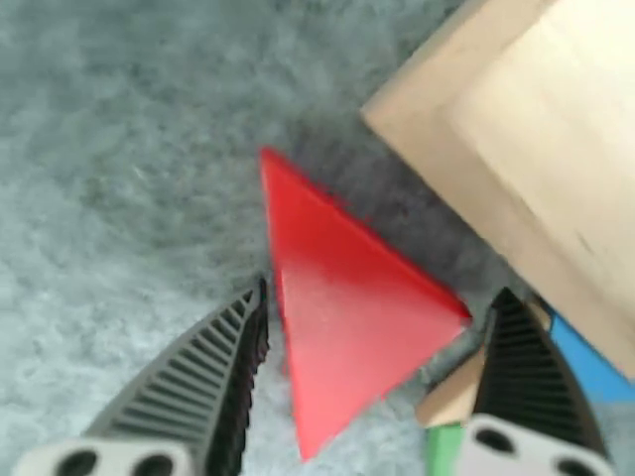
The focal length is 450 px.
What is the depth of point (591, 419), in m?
0.078
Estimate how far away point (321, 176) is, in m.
0.110
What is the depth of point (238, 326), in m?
0.105
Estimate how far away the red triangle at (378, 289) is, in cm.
11.2
